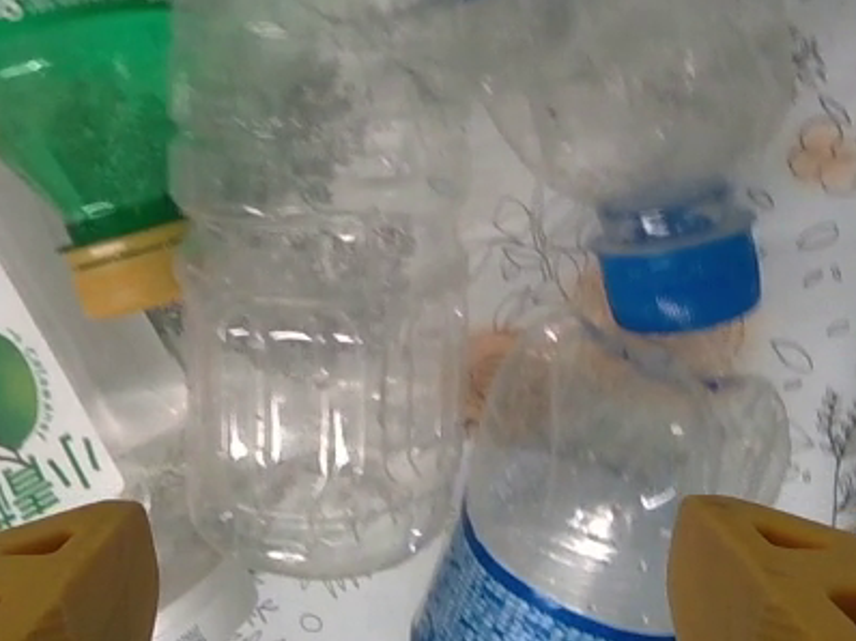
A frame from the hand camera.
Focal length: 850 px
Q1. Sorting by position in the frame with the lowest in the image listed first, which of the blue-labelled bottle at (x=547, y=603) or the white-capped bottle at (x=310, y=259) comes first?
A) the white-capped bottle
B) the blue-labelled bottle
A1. B

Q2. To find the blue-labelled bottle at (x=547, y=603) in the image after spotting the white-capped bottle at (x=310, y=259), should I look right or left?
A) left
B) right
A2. B

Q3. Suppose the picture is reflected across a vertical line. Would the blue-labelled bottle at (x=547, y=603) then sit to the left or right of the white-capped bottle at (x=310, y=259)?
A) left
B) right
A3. A

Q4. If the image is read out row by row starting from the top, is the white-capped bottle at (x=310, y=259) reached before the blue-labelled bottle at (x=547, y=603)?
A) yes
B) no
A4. A

